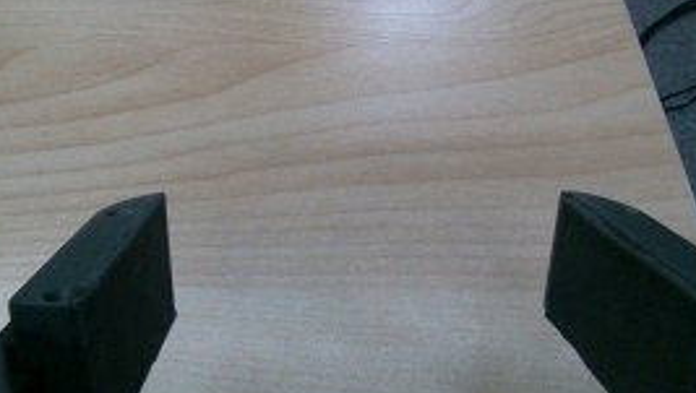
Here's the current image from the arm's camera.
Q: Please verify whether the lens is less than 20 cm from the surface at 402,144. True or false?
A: True
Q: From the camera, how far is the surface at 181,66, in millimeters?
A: 179 mm
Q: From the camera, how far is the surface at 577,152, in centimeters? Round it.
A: 16 cm
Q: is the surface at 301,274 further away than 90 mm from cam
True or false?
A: True
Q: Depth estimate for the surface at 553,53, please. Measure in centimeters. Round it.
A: 18 cm
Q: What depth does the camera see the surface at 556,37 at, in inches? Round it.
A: 7 in
